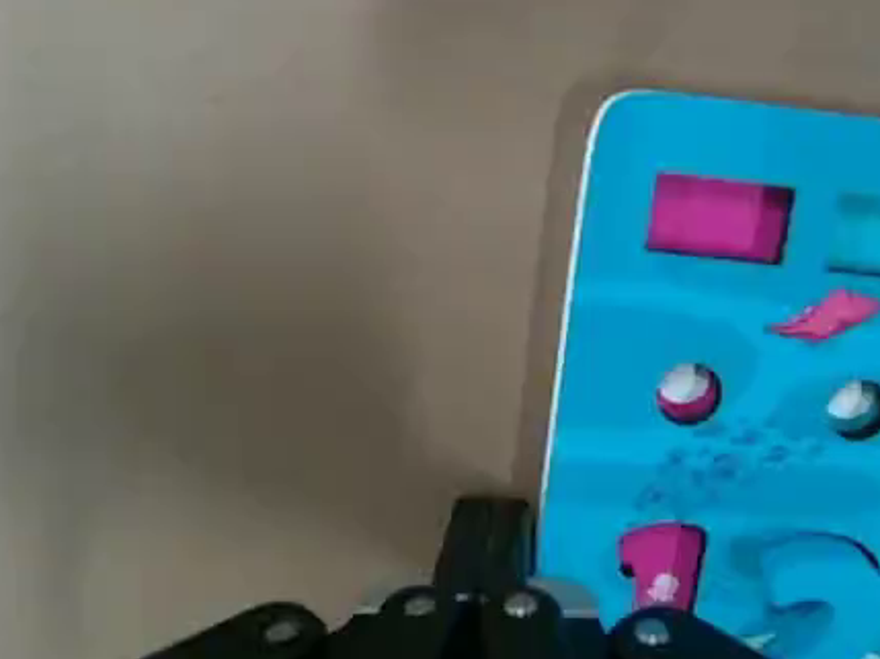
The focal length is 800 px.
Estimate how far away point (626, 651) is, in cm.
10.0
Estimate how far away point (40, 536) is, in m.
0.155
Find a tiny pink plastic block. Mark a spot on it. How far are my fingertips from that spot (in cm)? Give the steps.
Where the fingertips would meet: pixel (494, 542), depth ≈ 15.6 cm
Tiny pink plastic block: pixel (704, 216), depth ≈ 13.9 cm
Ahead = object depth − fingertip depth = 13.9 − 15.6 = -1.7 cm
Right of the fingertips ≈ 3.7 cm
Down from the fingertips ≈ -6.2 cm
Distance = √(ahead² + right² + down²) = √((-1.7)² + 3.7² + (-6.2)²) = 7.4 cm
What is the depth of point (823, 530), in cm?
15.4
